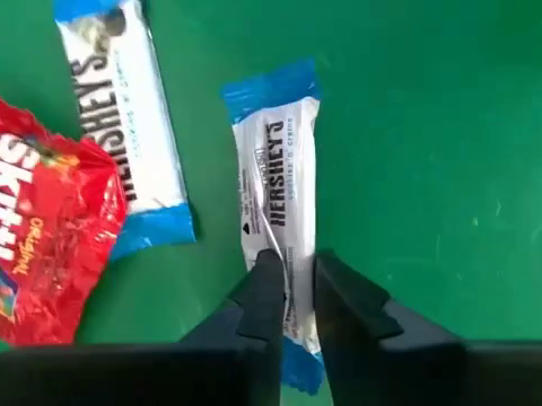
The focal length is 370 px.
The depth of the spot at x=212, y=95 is one hundred twenty-nine millimetres.
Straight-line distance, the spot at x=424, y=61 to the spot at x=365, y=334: one hundred three millimetres.
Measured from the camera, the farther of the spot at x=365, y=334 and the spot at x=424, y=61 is the spot at x=424, y=61.
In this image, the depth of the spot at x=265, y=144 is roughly one hundred seven millimetres.
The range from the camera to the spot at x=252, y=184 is one hundred eight millimetres.
